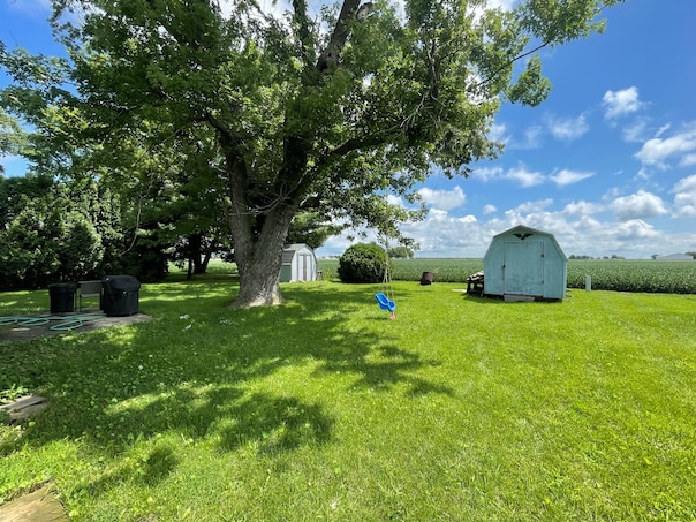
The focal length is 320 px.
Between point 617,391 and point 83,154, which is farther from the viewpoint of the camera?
point 83,154

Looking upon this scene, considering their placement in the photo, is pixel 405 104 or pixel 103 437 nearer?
pixel 103 437

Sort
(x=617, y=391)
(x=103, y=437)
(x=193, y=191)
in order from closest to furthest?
(x=103, y=437) < (x=617, y=391) < (x=193, y=191)

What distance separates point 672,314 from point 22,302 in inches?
757

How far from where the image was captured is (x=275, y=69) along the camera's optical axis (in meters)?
6.48

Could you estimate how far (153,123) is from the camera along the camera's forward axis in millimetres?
7997

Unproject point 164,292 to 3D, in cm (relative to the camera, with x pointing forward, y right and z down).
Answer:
(1358, -781, 132)

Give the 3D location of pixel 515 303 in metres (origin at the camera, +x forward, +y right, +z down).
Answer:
(10.63, 5.70, 1.44)

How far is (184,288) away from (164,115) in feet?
33.6

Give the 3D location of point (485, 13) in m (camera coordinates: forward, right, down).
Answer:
(7.42, 3.29, -5.92)

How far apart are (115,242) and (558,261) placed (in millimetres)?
20773

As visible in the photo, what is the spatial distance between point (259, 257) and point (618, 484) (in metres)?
8.48

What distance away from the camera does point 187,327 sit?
22.7 ft

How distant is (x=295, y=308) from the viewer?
916cm

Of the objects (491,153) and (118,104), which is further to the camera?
(491,153)

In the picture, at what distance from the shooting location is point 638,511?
2074mm

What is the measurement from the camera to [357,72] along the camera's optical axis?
762cm

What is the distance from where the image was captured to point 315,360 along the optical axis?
5.08m

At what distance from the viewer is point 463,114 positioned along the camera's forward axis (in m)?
7.40

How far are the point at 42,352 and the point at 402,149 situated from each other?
336 inches

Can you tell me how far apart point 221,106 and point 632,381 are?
850cm

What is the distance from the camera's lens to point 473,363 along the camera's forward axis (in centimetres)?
486

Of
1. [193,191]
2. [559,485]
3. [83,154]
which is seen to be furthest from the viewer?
[193,191]
